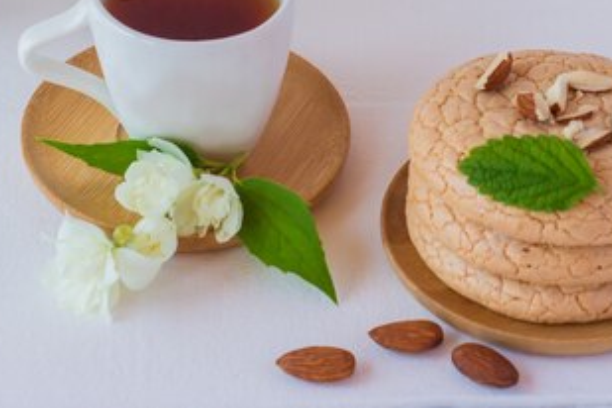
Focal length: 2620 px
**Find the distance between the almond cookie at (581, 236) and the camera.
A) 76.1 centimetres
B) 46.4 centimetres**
A) 76.1 centimetres

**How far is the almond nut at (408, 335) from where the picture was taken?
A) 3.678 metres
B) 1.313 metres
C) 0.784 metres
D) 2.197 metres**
C) 0.784 metres

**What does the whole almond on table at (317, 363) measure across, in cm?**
1.1 centimetres

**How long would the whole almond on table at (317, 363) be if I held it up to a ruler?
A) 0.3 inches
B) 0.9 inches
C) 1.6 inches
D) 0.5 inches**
B) 0.9 inches

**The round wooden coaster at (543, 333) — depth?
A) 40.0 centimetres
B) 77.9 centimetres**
B) 77.9 centimetres

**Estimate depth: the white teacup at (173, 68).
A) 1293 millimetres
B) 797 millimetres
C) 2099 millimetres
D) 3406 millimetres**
B) 797 millimetres

